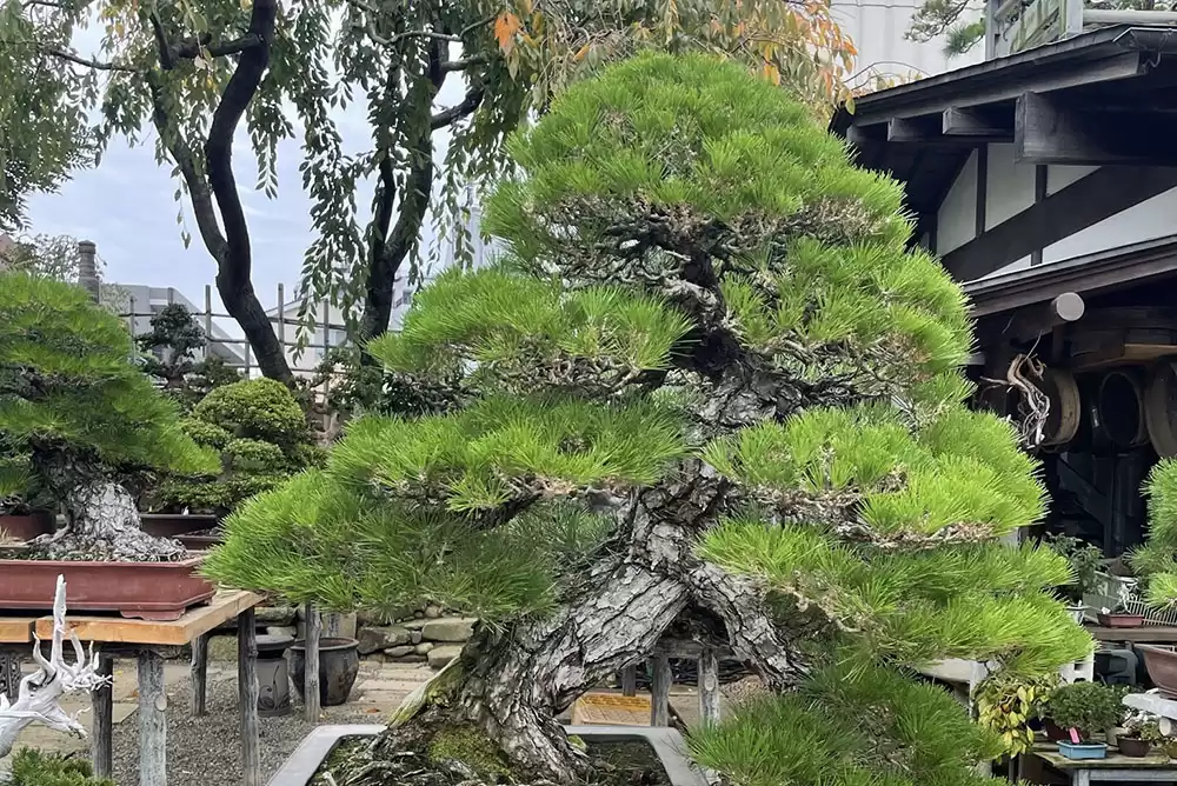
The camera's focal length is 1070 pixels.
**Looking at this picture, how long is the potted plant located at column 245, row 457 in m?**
Estimated 0.63 m.

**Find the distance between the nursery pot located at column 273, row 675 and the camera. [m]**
Close to 3.51 m.

